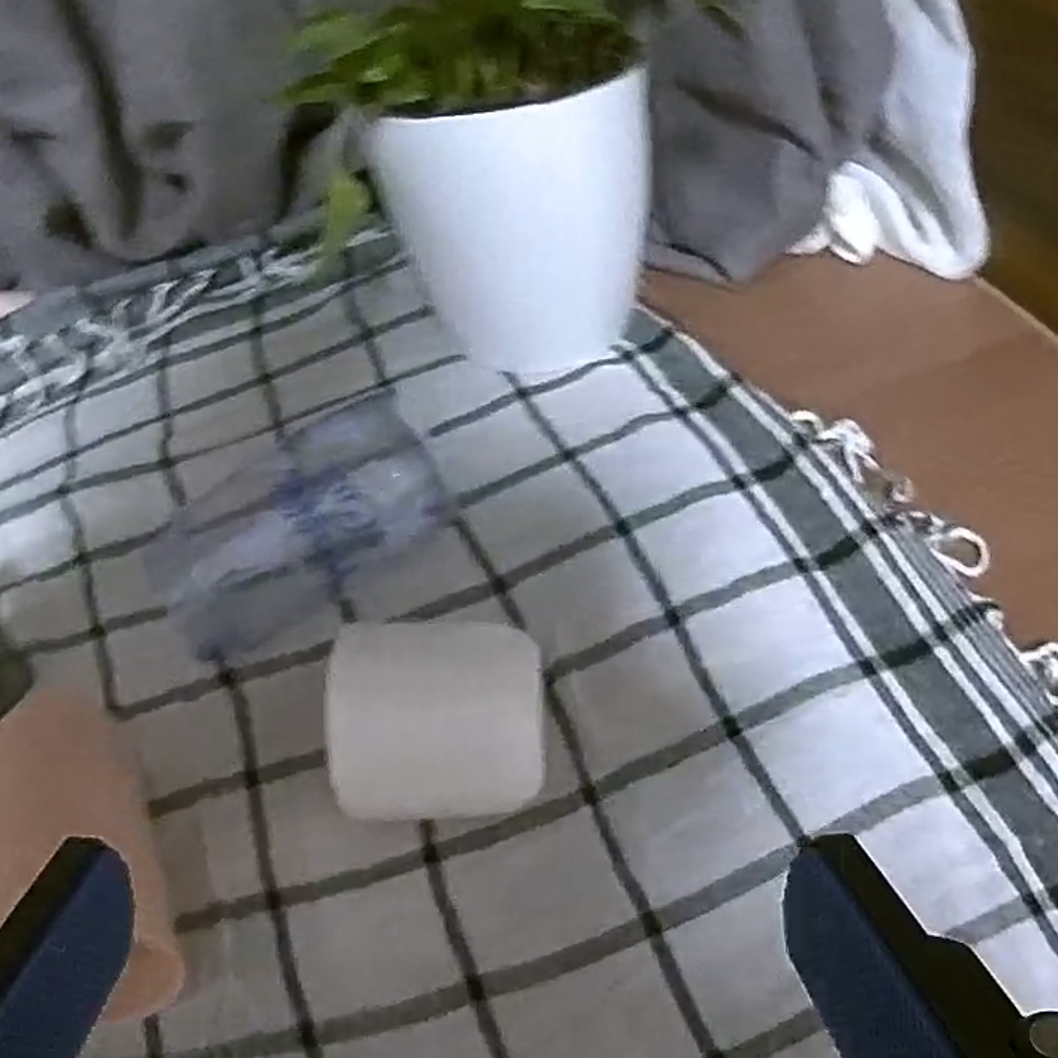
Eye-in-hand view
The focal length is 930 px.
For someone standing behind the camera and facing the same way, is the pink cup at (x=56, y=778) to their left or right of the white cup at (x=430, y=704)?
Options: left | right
left
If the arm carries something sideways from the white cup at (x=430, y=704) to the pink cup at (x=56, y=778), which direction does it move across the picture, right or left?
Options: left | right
left
